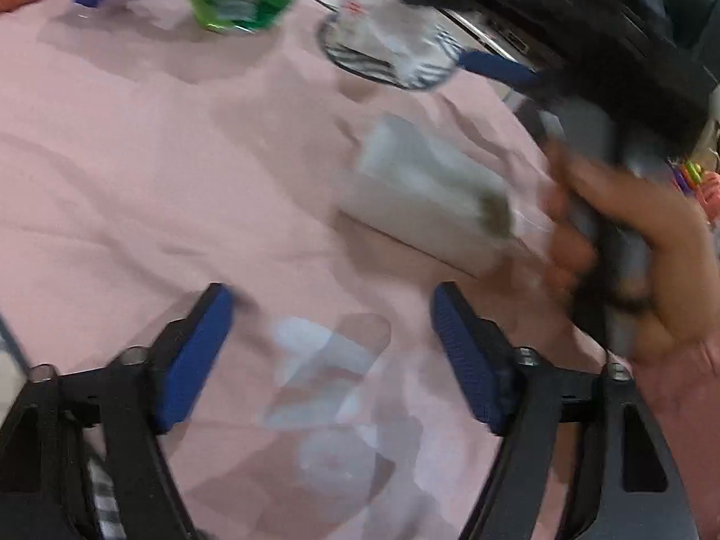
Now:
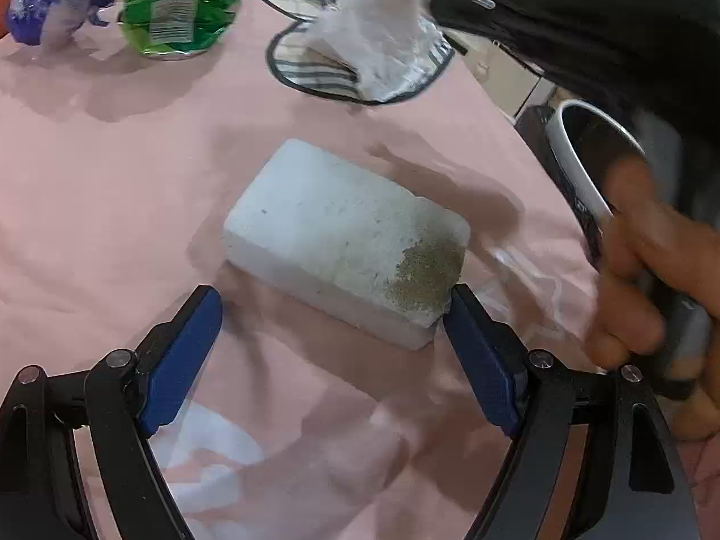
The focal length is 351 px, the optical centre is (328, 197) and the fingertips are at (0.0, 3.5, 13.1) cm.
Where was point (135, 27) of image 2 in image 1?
[201, 1]
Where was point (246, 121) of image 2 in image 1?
[316, 94]
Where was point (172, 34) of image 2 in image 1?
[235, 12]
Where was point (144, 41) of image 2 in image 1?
[208, 15]
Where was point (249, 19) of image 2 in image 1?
[295, 6]
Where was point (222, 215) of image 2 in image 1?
[315, 169]
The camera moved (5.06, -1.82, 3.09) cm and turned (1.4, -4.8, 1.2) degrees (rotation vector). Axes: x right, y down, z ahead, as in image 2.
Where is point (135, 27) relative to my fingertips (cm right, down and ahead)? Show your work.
In image 1: (201, 1)
Lens distortion: too large to triangulate
Depth by eye ≈ 17.1 cm
Right of the camera ≈ -11.8 cm
Down from the camera ≈ -10.3 cm
Offset = (right, down, depth) - fingertips = (-11.8, -10.3, 17.1) - (0.0, 3.5, 13.1) = (-11.8, -13.8, 4.0) cm
Between the fingers? no
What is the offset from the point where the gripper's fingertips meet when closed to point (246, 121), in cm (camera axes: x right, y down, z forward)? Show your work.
In image 1: (316, 94)
Lens distortion: small
Corrected for the turn = (316, 94) rotated by (-1.4, 4.8, -1.2) degrees = (343, 103)
Parallax in x = 343 - 246 = 97 px
Pixels from centre = 343 - 328 = 15 px
Depth = (focal length * move right - pixels from centre * move ahead) / parallax = (351 * 5.06 - 15 * 3.09) / 97 = (1776.06 - 46.35) / 97 = 1729.71 / 97 = 17.8 cm
Right of the camera ≈ -4.3 cm
Down from the camera ≈ -4.0 cm
Offset = (right, down, depth) - fingertips = (-4.3, -4.0, 17.8) - (0.0, 3.5, 13.1) = (-4.3, -7.5, 4.7) cm
Between the fingers? no
